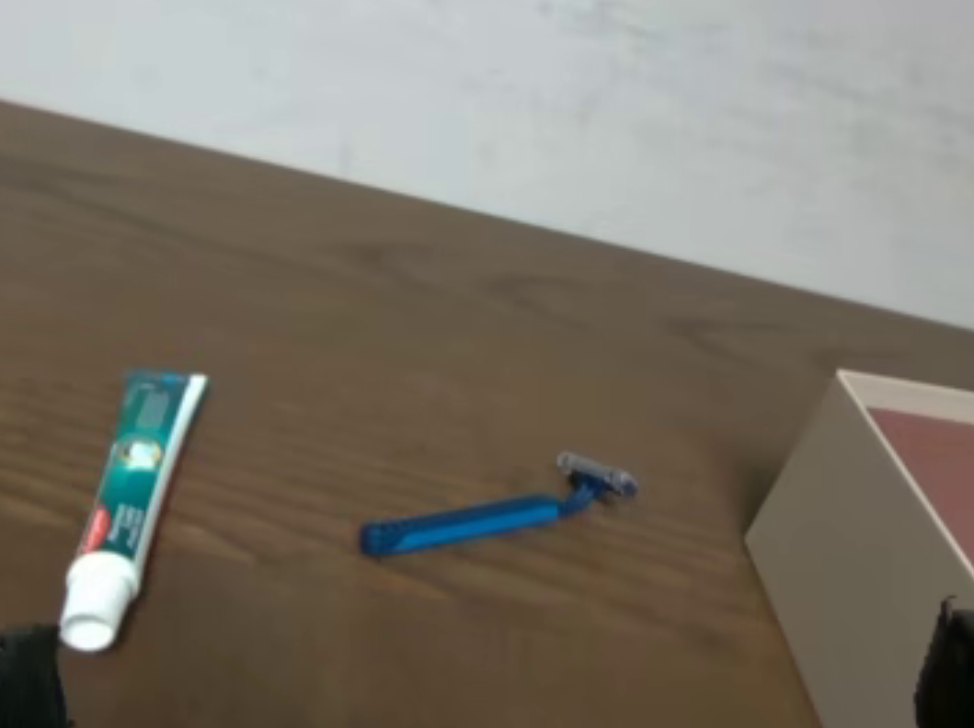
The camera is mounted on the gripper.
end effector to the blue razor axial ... 8.8 in
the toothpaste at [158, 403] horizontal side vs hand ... left
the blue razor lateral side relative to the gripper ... right
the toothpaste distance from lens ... 13.7 in
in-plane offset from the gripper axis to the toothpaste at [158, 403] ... left by 4.8 in, down by 3.9 in
